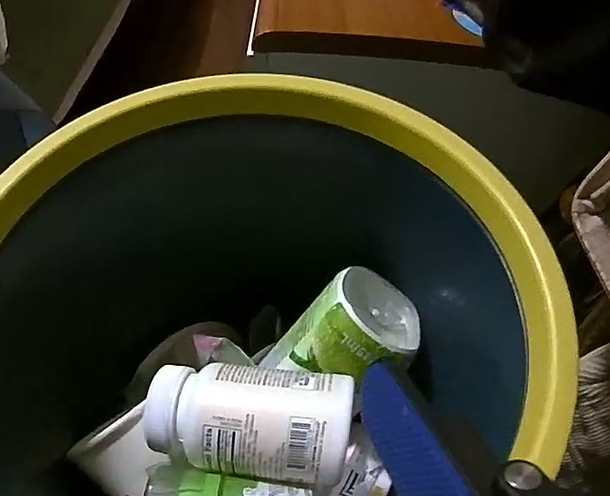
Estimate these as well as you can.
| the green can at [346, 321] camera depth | 9.3 inches |
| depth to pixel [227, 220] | 10.7 inches |
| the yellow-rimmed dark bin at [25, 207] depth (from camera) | 7.9 inches |
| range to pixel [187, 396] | 8.1 inches |
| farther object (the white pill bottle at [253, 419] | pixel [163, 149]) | pixel [163, 149] |
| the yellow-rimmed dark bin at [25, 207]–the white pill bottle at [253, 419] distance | 5.0 inches |
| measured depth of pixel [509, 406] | 7.0 inches |
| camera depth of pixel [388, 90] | 20.2 inches |
